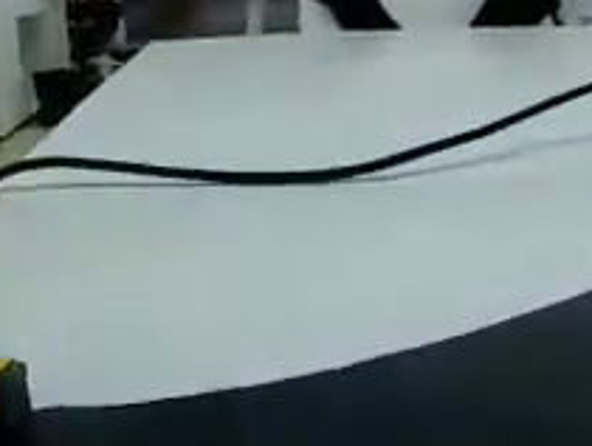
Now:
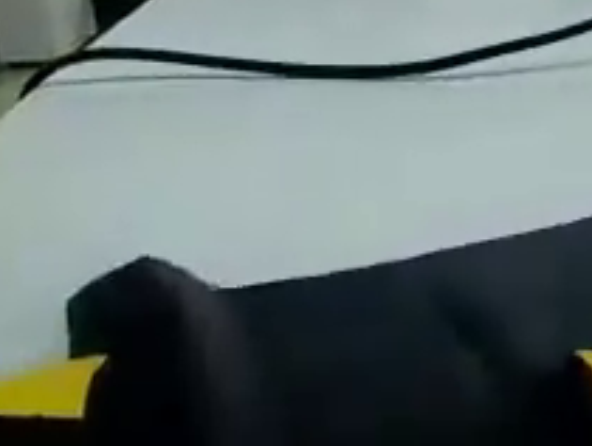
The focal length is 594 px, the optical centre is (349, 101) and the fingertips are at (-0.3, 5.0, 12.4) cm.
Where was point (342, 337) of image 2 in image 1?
[282, 442]
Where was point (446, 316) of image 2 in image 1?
[376, 420]
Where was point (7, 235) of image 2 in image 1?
out of view
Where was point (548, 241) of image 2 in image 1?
[472, 344]
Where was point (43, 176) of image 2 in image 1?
out of view
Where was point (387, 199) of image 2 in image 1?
[322, 308]
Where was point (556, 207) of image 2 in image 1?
[480, 310]
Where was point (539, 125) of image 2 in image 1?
[466, 225]
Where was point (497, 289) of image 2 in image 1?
[423, 393]
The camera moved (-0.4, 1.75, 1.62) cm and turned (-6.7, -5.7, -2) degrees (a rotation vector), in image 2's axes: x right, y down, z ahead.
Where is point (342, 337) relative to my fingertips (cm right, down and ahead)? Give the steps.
Match in image 1: (282, 442)
Lens distortion: too large to triangulate
Depth ≈ 13.2 cm
Right of the camera ≈ -0.2 cm
Down from the camera ≈ 5.5 cm
Offset = (right, down, depth) − fingertips = (-0.2, 5.5, 13.2) − (-0.3, 5.0, 12.4) = (0.1, 0.5, 0.8) cm
Between the fingers? maybe
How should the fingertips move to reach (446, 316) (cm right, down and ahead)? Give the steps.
Match in image 1: (376, 420)
Lens distortion: too large to triangulate
Depth ≈ 13.8 cm
Right of the camera ≈ 2.4 cm
Down from the camera ≈ 5.3 cm
Offset = (right, down, depth) − fingertips = (2.4, 5.3, 13.8) − (-0.3, 5.0, 12.4) = (2.7, 0.3, 1.4) cm
Between the fingers? maybe
